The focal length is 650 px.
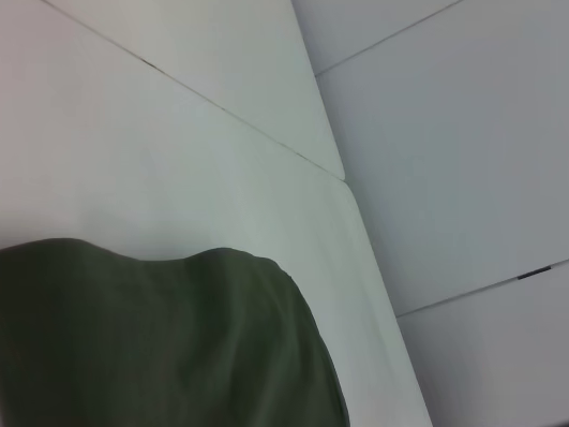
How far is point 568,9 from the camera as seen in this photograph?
0.84 metres

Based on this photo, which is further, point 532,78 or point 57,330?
point 532,78

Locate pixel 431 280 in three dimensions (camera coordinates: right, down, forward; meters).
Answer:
(0.195, 0.089, 0.873)

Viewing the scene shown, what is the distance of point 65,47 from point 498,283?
2.047ft

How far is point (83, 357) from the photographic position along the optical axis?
0.27 metres

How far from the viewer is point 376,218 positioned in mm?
915

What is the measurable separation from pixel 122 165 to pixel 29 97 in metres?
0.07

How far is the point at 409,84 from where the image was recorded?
0.92 meters

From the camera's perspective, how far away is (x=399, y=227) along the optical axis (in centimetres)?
90.0

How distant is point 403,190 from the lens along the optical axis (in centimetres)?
90.3

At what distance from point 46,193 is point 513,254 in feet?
2.13

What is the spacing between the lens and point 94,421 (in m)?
0.26

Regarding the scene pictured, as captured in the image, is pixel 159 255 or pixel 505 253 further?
pixel 505 253

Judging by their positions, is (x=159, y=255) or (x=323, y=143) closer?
(x=159, y=255)

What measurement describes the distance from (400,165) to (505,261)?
189 millimetres

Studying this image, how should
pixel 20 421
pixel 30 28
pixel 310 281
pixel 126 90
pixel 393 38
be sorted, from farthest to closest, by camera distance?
pixel 393 38 > pixel 310 281 > pixel 126 90 > pixel 30 28 > pixel 20 421

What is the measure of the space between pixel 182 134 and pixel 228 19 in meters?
0.25

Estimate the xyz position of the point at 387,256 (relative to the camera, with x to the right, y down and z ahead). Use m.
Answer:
(0.142, 0.060, 0.901)

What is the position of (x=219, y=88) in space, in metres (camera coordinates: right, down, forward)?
(-0.061, -0.116, 0.607)

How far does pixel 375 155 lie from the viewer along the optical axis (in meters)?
0.93

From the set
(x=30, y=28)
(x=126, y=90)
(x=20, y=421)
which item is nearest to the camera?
(x=20, y=421)

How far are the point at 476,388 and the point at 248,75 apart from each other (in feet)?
1.59

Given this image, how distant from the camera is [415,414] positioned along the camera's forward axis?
775 millimetres
